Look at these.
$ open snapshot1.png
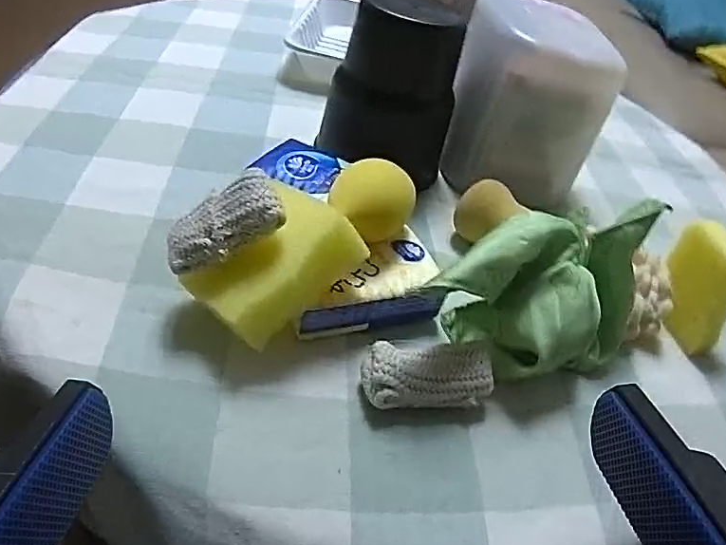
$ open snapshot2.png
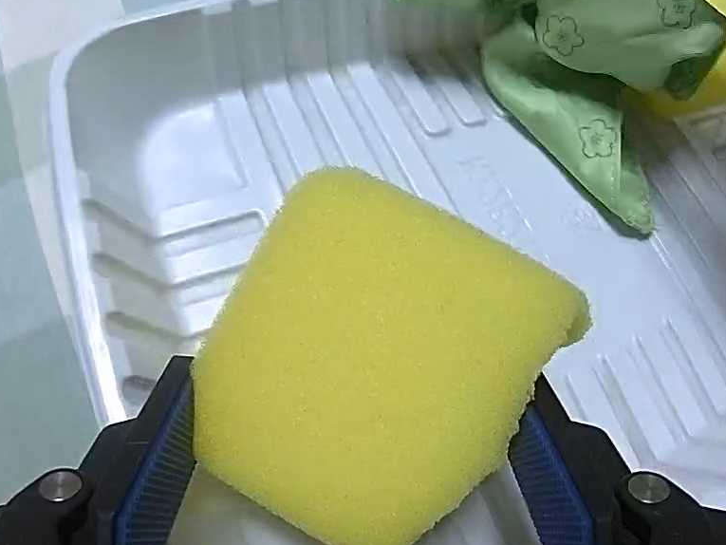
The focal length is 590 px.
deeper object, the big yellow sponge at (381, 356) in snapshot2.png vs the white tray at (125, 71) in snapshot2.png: the white tray
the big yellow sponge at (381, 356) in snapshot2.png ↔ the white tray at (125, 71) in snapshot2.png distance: 12.2 centimetres
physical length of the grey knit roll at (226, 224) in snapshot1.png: 5.2 centimetres
